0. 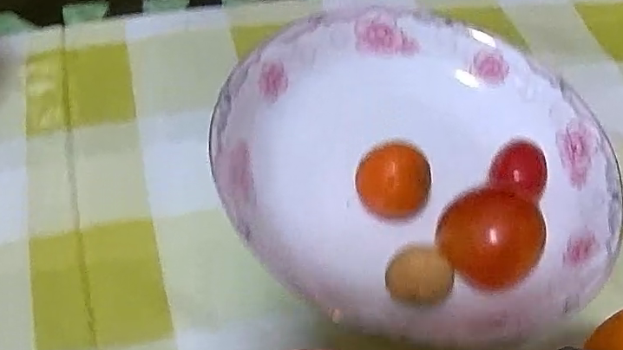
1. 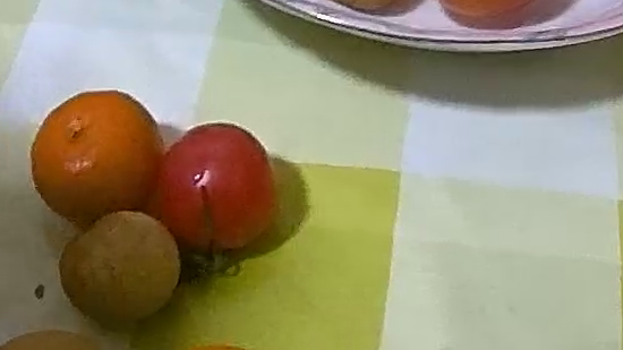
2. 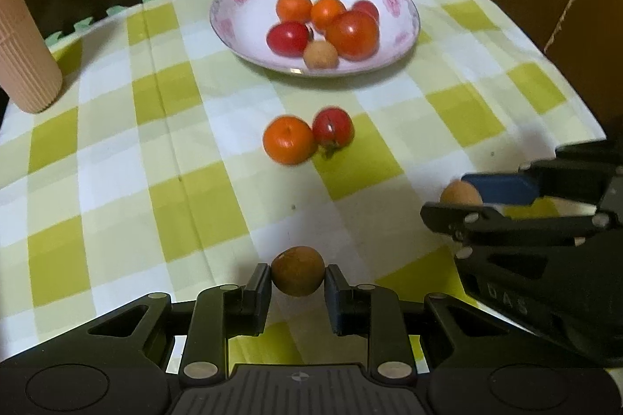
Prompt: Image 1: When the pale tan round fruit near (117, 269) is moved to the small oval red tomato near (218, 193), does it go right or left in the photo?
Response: right

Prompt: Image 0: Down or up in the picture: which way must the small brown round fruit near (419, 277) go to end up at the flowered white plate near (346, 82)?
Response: up

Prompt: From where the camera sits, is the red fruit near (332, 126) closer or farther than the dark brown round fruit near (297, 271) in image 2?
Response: farther

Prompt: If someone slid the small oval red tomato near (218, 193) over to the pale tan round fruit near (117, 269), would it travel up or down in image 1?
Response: down

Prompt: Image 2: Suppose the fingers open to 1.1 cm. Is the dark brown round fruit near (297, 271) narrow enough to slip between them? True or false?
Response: false

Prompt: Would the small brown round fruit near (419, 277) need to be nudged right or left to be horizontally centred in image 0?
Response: left

